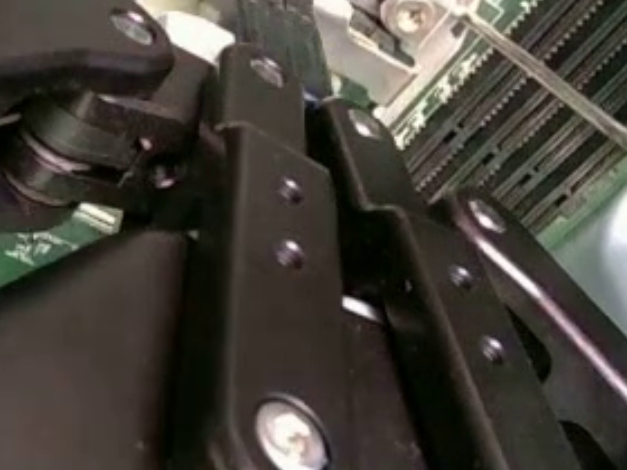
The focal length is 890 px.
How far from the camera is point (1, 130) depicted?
0.11m

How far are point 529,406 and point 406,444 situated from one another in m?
0.01

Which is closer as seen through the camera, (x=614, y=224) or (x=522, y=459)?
(x=522, y=459)

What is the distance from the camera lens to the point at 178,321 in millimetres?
83

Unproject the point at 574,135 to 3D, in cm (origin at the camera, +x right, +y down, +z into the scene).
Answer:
(5.3, -2.1, 19.2)

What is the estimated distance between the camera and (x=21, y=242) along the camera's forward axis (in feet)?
0.67

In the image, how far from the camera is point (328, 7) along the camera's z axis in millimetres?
159

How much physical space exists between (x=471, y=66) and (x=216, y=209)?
0.10 metres

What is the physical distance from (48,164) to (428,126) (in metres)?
0.10

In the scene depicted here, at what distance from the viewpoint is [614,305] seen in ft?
0.65

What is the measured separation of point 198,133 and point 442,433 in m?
0.05

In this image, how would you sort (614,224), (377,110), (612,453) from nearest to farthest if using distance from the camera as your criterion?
1. (612,453)
2. (377,110)
3. (614,224)

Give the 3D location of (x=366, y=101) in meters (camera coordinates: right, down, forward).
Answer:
(0.010, -0.027, 0.181)

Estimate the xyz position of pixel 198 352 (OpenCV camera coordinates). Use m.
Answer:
(-0.010, 0.010, 0.076)

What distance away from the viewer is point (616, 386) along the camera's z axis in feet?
0.38

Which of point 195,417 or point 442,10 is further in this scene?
point 442,10

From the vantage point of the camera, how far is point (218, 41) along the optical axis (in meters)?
0.15

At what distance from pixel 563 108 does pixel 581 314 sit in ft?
0.25

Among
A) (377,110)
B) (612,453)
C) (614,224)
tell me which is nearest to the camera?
(612,453)

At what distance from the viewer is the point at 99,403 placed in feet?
0.23

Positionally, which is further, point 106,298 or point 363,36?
point 363,36

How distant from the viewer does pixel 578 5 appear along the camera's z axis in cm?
16.9
